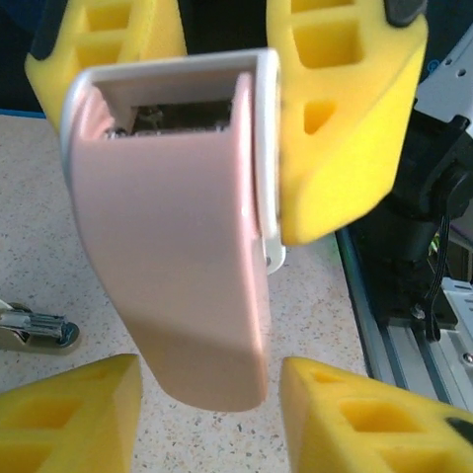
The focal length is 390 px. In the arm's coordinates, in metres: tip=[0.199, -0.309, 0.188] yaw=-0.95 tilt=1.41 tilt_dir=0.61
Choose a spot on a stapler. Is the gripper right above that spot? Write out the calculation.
Stapler: at (176, 248)
Spot straight below the gripper: (209, 377)
Gap right in the picture ≈ -0.008 m
Gap up in the picture ≈ -0.009 m (as if seen from straight overhead; perspective puts the point's pixel above the landing spot)
Picture right, in the arm's axes = (cos(yaw), sin(yaw)) = (cos(-0.95), sin(-0.95)) = (0.582, -0.813)
Picture up, in the arm's axes = (-sin(yaw), cos(yaw)) = (0.813, 0.582)
Move = gap right × picture right + gap up × picture up = -0.008 × (0.582, -0.813) + (-0.009) × (0.813, 0.582) = (-0.012, 0.001) m
Goal = tip + move = (0.199, -0.309) + (-0.012, 0.001) = (0.187, -0.308) m
Length of the move = √((-0.012)² + 0.001²) = 0.012 m
Lined up (within 0.02 m)? 0.012 < 0.02, so yes
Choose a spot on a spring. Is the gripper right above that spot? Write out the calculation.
Spring: at (2, 316)
Spot straight below the gripper: (209, 377)
Gap right in the picture ≈ -0.153 m
Gap up in the picture ≈ 0.142 m
Picture right, in the arm's axes = (cos(yaw), sin(yaw)) = (cos(-0.95), sin(-0.95)) = (0.582, -0.813)
Picture up, in the arm's axes = (-sin(yaw), cos(yaw)) = (0.813, 0.582)
Move = gap right × picture right + gap up × picture up = -0.153 × (0.582, -0.813) + 0.142 × (0.813, 0.582) = (0.026, 0.207) m
Goal = tip + move = (0.199, -0.309) + (0.026, 0.207) = (0.225, -0.102) m
Length of the move = √(0.026² + 0.207²) = 0.209 m
Lined up (within 0.02 m)? 0.209 ≥ 0.02, so no
